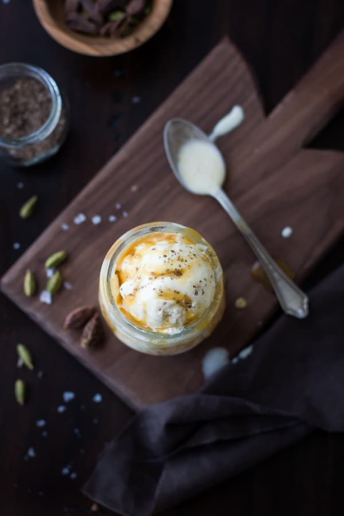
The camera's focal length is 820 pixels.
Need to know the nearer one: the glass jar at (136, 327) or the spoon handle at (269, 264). the glass jar
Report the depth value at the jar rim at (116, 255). 44.9 centimetres
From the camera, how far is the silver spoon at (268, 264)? 50.5 centimetres
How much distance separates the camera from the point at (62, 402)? 53.1 centimetres
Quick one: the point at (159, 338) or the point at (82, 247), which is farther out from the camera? the point at (82, 247)
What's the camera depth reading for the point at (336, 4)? 55.9 centimetres
